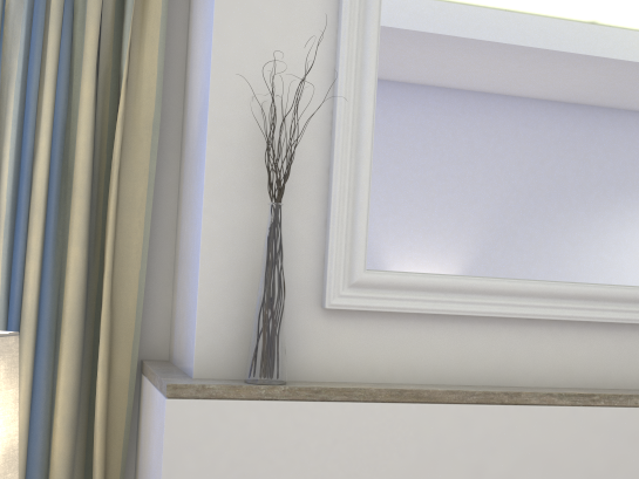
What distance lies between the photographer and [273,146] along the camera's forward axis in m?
2.06

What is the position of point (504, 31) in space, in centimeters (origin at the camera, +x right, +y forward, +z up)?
(39, 219, 44)

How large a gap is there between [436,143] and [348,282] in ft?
1.14

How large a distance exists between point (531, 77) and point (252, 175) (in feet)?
2.10

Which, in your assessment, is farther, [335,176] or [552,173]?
[552,173]

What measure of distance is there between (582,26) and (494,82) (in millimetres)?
247

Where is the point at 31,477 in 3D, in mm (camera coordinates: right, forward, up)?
(-619, 2257, -513)

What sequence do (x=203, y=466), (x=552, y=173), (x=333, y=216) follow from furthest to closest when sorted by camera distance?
(x=552, y=173), (x=333, y=216), (x=203, y=466)

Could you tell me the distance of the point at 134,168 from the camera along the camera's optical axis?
7.59ft

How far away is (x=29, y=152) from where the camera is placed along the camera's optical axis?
2.28 m

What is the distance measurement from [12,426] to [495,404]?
3.09 ft

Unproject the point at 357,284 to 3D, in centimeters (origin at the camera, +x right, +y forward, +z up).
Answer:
(8, 207, -9)

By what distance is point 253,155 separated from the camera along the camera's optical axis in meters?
2.05

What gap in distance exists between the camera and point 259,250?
6.74 ft

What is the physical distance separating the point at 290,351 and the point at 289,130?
1.44 ft

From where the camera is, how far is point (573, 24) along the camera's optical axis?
223 centimetres

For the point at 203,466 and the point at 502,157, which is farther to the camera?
the point at 502,157

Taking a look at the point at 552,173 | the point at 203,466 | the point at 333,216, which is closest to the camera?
the point at 203,466

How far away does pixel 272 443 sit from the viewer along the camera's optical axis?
6.39ft

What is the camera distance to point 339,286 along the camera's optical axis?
6.77ft

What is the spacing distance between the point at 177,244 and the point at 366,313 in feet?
1.64

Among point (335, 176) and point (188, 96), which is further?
point (188, 96)

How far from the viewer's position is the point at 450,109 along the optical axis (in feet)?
7.07
